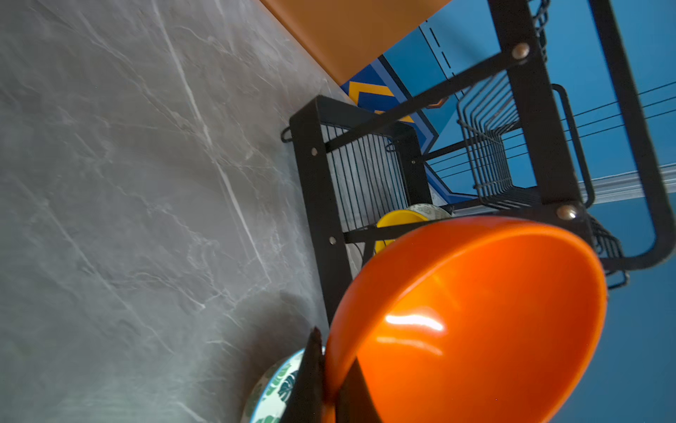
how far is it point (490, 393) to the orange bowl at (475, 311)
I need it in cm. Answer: Roughly 3.8 cm
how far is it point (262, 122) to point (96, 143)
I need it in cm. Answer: Roughly 15.6 cm
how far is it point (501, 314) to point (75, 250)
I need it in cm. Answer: Roughly 26.6 cm
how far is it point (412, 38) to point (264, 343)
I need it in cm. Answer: Roughly 44.7 cm
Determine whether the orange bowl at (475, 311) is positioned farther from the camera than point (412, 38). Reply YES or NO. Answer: NO
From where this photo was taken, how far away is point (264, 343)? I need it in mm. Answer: Roughly 244 mm
